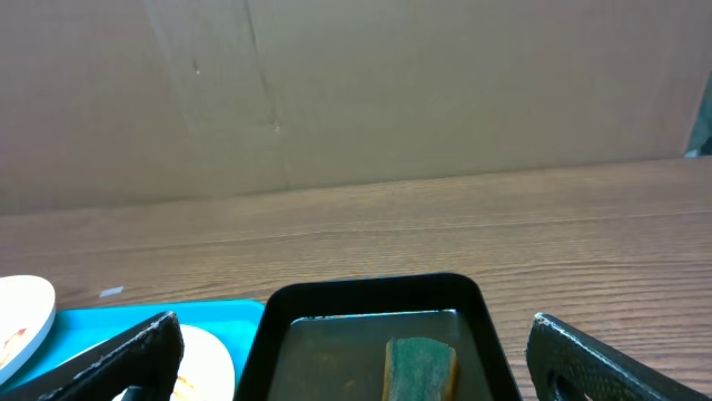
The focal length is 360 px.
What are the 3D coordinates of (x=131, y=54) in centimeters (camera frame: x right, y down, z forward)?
(-34.2, -22.5, 55.4)

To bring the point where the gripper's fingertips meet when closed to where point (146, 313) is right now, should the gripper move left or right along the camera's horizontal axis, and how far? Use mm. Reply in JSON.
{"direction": "left", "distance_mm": 217}

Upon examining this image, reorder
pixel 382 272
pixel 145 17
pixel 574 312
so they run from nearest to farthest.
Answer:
pixel 574 312, pixel 382 272, pixel 145 17

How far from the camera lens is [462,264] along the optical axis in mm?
404

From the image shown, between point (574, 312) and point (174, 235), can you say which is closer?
point (574, 312)

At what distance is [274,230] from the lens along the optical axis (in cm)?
53.0

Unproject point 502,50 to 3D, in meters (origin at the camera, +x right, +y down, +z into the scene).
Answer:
(0.219, -0.217, 0.525)

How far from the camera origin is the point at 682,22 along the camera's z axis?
49.5 cm

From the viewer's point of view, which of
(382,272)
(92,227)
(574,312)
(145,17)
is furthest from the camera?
(92,227)

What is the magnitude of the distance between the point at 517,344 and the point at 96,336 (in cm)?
40.5

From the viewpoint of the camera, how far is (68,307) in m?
0.420

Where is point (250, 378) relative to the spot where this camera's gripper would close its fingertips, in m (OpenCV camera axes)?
(-0.076, 0.099, 0.173)

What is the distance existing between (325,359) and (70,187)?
0.657m

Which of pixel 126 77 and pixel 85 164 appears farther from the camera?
pixel 85 164

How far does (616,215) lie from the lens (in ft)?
1.483

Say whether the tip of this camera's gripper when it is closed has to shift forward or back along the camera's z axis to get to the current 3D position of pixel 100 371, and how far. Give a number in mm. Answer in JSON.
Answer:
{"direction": "back", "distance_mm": 29}

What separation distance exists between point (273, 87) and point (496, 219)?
1.270ft

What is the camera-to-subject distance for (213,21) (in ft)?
1.725

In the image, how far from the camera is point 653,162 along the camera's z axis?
1.892 ft

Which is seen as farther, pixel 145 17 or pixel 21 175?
pixel 21 175

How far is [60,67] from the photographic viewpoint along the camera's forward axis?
571 millimetres

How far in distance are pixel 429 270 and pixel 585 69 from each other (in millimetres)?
396

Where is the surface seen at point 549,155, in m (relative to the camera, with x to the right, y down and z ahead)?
(0.326, -0.073, 0.596)

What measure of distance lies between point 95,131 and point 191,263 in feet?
1.125

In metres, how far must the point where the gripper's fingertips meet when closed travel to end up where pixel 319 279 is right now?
0.325

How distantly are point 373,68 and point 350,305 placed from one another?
1.191ft

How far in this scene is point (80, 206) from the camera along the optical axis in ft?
2.303
